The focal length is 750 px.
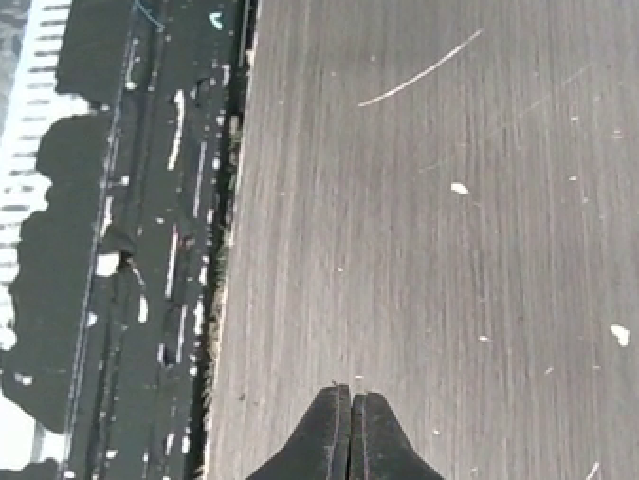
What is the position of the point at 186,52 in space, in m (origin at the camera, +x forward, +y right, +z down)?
(0.439, -0.075, -0.105)

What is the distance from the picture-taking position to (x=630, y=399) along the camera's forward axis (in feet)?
1.053

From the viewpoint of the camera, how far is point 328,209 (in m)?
0.385

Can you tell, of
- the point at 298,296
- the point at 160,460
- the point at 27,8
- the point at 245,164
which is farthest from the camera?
the point at 27,8

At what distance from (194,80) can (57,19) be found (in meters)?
0.099

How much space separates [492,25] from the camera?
41.5 centimetres

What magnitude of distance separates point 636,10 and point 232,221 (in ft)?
0.800

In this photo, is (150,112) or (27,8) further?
(27,8)

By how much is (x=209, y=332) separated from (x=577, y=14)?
0.260 m

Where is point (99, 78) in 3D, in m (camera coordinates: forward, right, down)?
(0.439, -0.124, -0.090)

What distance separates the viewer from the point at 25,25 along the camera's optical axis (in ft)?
1.522

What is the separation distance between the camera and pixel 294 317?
36.4 cm

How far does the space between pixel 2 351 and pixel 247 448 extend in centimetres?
13.7

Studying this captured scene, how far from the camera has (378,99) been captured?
407 mm

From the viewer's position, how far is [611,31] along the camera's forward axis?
40.1cm

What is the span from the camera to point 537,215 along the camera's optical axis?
365mm

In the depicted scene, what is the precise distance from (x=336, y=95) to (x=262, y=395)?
0.167m

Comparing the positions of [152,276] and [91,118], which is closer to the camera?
[152,276]

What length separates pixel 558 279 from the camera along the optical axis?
350 millimetres

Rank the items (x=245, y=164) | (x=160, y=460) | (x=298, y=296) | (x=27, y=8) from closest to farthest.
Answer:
(x=160, y=460), (x=298, y=296), (x=245, y=164), (x=27, y=8)

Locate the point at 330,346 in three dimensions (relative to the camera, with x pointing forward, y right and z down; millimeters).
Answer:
(354, 6, 51)

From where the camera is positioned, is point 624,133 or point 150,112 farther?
point 150,112

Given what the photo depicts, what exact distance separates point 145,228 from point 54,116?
0.092 meters
